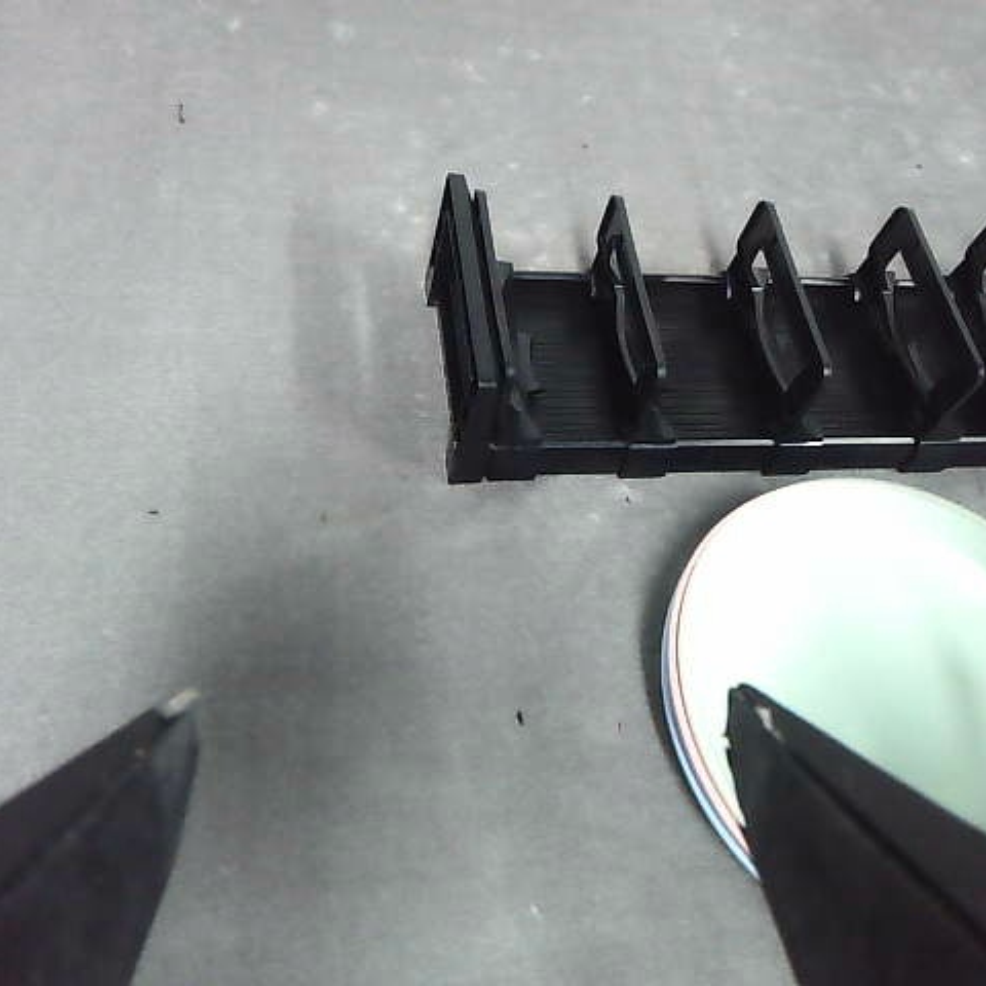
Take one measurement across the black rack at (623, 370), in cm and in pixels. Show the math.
Real span ≈ 12.9 cm
Edge pixels: (765, 202), (765, 471)
Apparent span = 471 − 202 = 269 px
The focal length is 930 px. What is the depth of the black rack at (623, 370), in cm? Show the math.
Distance = focal length × real span / apparent span = 930 × 12.9 / 269 = 44.6 cm
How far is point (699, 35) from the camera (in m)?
0.63
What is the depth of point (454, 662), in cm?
39.3
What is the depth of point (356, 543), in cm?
41.2
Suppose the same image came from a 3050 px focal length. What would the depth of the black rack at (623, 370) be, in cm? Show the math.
Distance = focal length × real span / apparent span = 3050 × 12.9 / 269 = 146.3 cm
